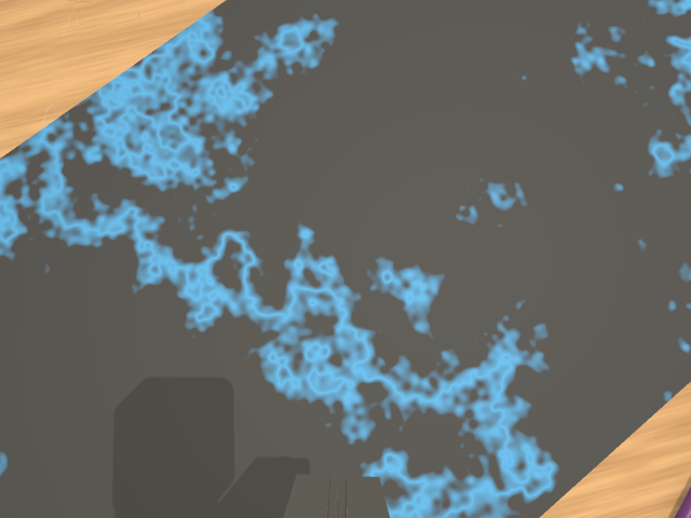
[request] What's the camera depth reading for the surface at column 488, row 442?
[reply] 15.5 cm
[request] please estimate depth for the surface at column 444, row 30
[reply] 17.7 cm
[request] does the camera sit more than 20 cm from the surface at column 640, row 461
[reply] no
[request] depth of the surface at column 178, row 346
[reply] 15.9 cm
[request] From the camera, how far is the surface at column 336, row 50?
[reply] 17.5 cm
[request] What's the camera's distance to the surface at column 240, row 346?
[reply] 15.9 cm
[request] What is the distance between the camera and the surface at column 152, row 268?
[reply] 16.3 cm
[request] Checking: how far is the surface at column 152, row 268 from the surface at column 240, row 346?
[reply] 4.1 cm
